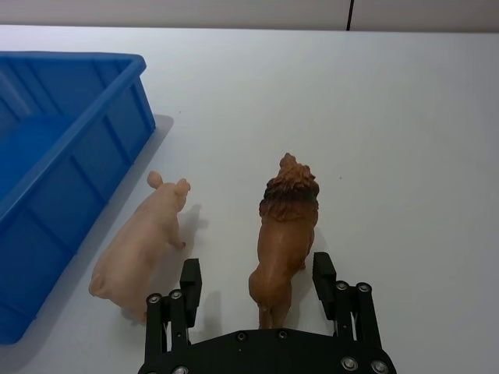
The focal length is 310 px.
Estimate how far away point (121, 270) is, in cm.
15.3
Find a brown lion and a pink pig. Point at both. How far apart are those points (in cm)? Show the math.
Brown lion: pixel (284, 226), depth ≈ 17.3 cm
Pink pig: pixel (144, 242), depth ≈ 16.6 cm
Gap in the image plane ≈ 7.7 cm
Depth gap = 17.3 - 16.6 = 0.7 cm
Straight-line distance = √(gap in the image plane² + depth gap²) = √(7.7² + 0.7²) = 7.7 cm
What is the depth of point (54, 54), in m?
0.290
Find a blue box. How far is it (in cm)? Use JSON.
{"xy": [94, 132], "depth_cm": 22.4}
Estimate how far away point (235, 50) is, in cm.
41.5
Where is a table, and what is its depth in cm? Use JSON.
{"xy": [405, 117], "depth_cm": 29.7}
